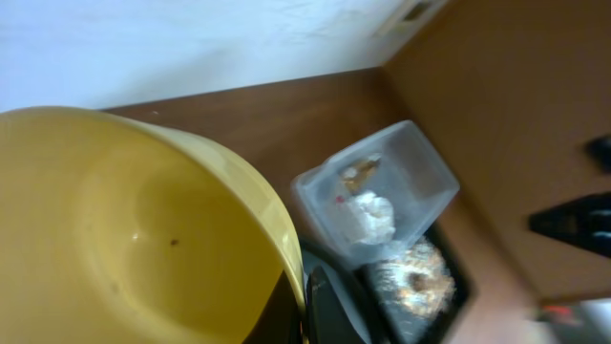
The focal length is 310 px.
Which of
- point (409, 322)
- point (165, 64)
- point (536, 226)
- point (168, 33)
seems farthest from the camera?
point (409, 322)

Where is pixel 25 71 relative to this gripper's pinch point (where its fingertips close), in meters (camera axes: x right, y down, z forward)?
(-0.299, -0.142, 0.233)

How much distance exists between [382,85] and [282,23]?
536mm

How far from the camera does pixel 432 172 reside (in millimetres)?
687

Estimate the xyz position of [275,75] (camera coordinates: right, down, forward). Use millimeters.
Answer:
(-67, -208, 669)

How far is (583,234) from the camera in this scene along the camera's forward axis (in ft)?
1.011

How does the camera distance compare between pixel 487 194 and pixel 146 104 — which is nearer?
pixel 146 104

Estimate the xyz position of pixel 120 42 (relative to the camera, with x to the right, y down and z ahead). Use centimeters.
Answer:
(-22.1, -15.5, 36.6)

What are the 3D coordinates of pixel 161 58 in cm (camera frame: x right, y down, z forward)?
(-20.1, -15.8, 42.8)

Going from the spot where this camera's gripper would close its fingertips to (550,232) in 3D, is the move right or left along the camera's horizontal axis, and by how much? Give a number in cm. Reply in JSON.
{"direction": "right", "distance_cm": 25.9}

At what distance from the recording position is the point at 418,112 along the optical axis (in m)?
0.927

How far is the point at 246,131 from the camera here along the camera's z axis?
57.4 cm

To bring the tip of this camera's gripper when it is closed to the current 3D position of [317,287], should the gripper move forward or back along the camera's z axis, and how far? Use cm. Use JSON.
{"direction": "back", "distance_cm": 1.8}

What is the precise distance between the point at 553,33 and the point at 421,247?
555 mm

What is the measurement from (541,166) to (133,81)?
35.48 inches

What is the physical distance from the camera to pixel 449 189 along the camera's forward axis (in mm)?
728

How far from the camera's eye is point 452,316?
65.4 cm

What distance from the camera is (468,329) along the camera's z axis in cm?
66.8

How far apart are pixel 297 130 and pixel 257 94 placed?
0.363ft

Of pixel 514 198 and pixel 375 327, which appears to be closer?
pixel 375 327

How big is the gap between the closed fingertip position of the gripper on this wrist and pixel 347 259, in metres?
0.448

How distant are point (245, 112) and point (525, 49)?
2.178 ft

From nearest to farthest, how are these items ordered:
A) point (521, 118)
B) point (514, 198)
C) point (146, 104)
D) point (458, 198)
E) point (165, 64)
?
point (165, 64) < point (146, 104) < point (521, 118) < point (514, 198) < point (458, 198)

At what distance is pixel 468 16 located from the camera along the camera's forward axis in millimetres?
773

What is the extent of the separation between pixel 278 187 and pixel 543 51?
68.0 cm

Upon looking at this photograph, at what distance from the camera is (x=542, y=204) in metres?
0.787

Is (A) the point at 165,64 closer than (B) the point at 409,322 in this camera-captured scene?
Yes
